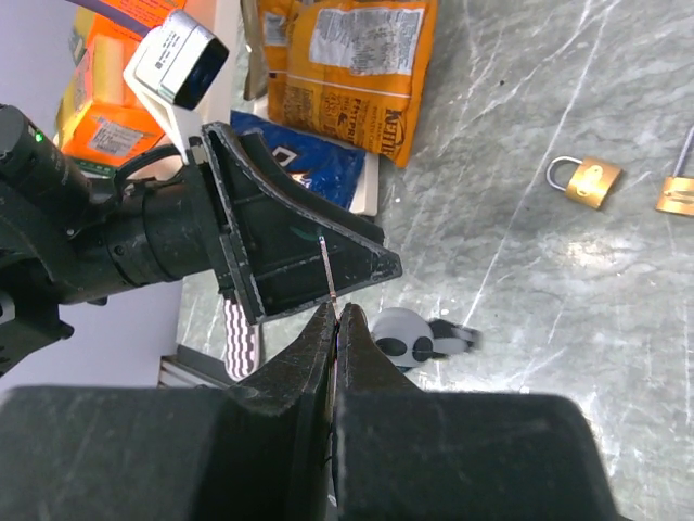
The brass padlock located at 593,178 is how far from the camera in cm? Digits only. 34.8
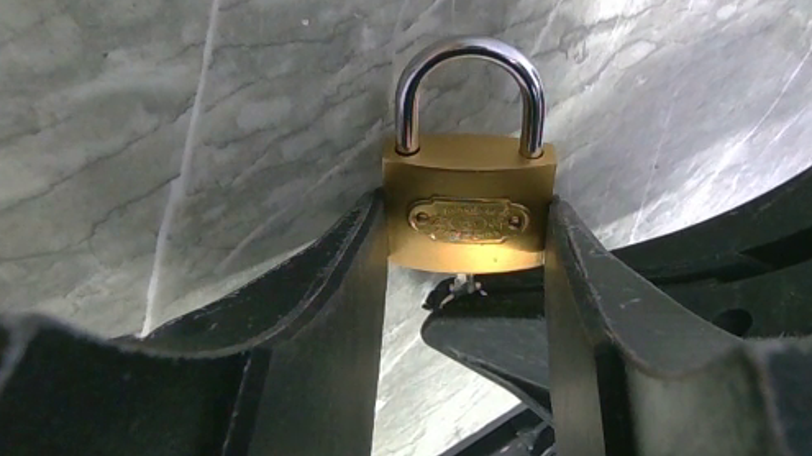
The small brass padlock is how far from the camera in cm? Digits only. 13.7
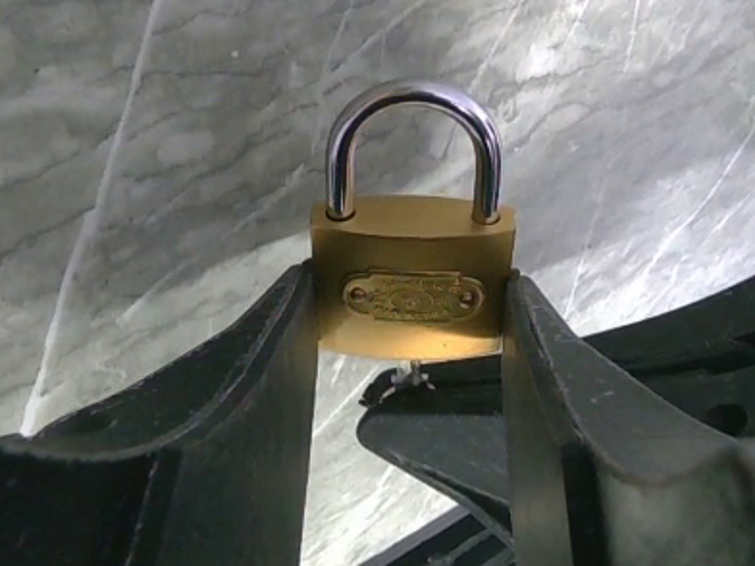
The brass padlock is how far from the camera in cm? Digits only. 13.6
